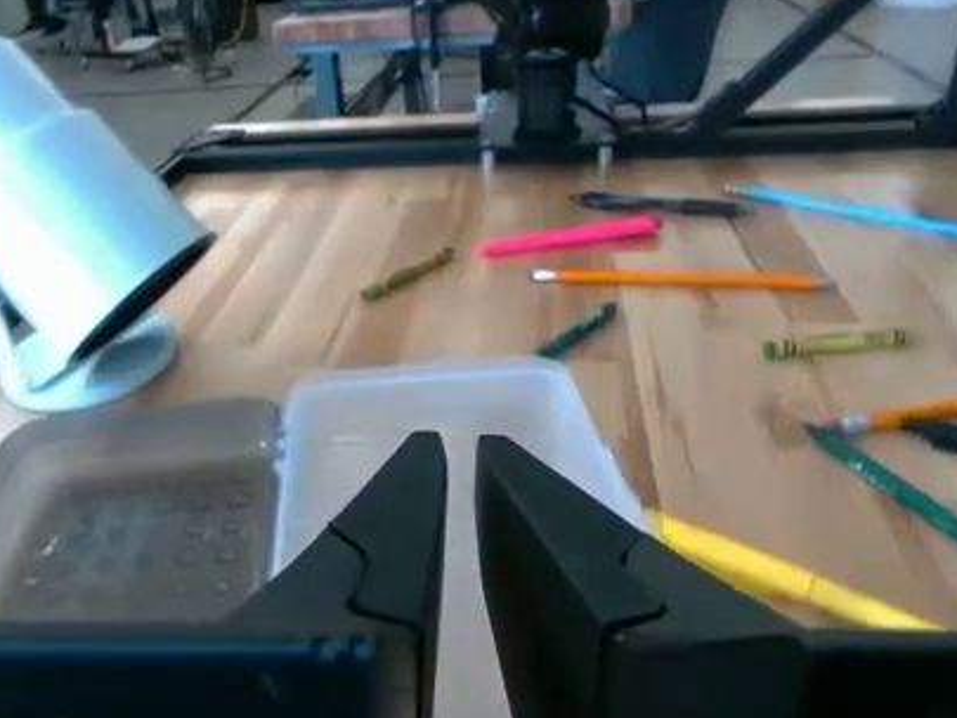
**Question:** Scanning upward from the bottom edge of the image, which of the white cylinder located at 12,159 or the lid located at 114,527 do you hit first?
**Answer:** The lid

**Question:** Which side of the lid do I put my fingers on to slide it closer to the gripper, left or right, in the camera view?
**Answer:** Left

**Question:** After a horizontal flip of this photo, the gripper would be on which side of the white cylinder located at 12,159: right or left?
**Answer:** Left

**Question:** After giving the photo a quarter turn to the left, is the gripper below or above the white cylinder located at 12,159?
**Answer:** Above

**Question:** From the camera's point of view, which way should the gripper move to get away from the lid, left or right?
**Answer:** Right

